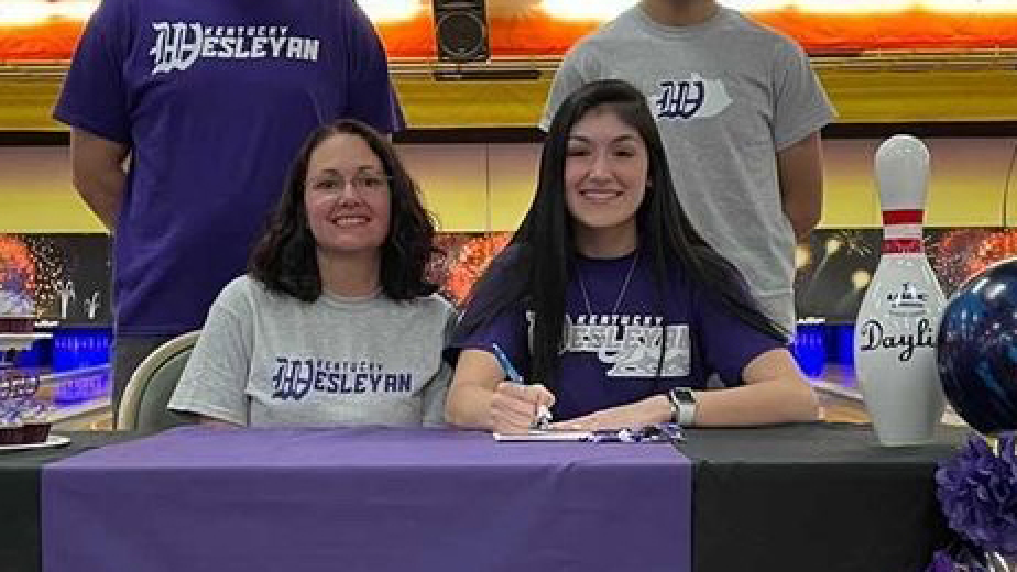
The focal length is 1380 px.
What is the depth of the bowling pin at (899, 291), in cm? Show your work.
Opposite edges: (903, 135), (897, 445)
Actual size ≈ 33.4 cm
Size in pixels = √((903 - 897)² + (445 - 135)²) = 310 px
Distance from the camera = focal length × actual size / size in pixels = 1380 × 33.4 / 310 = 148.7 cm
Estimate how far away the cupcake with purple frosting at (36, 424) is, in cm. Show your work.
Opposite edges: (35, 399), (35, 444)
Actual size ≈ 5.0 cm
Size in pixels = 444 - 399 = 45 px
Distance from the camera = focal length × actual size / size in pixels = 1380 × 5.0 / 45 = 153.3 cm
